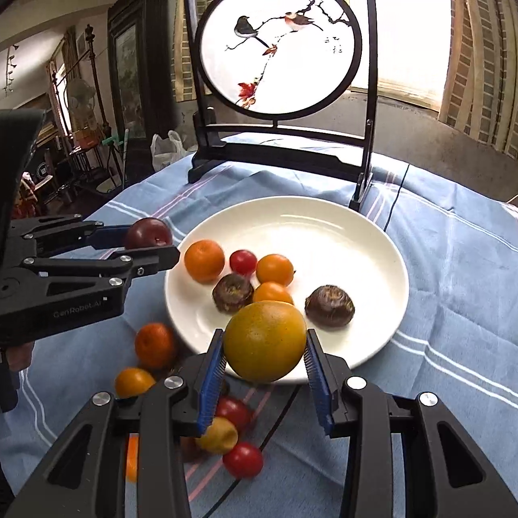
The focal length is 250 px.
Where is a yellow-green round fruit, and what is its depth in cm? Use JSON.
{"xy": [265, 337], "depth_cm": 9.9}
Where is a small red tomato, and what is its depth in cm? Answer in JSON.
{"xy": [245, 461], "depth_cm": 13.2}
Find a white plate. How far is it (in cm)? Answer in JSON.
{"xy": [330, 243], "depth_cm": 30.3}
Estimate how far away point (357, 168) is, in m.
0.37
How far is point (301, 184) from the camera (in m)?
0.44
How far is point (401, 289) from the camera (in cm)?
21.8
